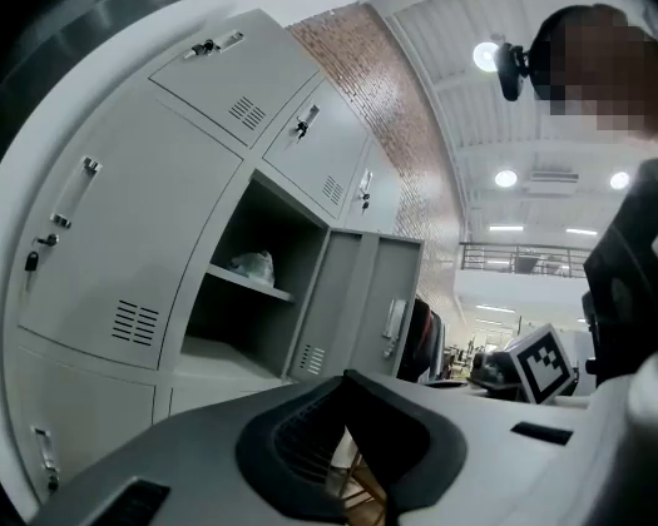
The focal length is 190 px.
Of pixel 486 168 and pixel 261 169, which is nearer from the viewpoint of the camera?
pixel 261 169

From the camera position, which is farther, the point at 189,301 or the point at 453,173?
the point at 453,173

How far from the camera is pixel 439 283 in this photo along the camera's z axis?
2.997 meters

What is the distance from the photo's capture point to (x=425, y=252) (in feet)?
7.763

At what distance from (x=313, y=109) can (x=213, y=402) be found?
76.2 centimetres

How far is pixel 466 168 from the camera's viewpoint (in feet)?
12.557

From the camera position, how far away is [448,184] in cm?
339.1

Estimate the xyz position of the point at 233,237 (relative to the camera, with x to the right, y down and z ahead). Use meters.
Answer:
(-0.364, -0.102, 0.690)

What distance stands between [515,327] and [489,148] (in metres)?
4.271

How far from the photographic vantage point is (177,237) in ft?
0.901

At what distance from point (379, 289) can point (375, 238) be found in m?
0.132

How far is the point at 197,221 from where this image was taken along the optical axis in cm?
29.8

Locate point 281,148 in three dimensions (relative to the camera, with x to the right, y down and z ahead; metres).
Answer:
(-0.113, -0.271, 0.411)

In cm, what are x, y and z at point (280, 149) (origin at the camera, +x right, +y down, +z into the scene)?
(-11.5, -26.6, 40.9)

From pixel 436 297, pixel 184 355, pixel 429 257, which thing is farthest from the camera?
pixel 436 297

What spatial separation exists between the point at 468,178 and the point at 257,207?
18.223ft

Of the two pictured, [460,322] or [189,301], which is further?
[460,322]

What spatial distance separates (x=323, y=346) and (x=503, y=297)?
15.953 feet

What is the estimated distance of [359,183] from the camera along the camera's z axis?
0.621 m

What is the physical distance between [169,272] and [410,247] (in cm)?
49.9

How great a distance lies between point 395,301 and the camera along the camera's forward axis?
41.0 cm

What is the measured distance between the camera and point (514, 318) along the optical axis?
3.244 m

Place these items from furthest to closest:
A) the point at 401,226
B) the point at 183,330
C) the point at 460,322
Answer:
the point at 460,322 > the point at 401,226 > the point at 183,330
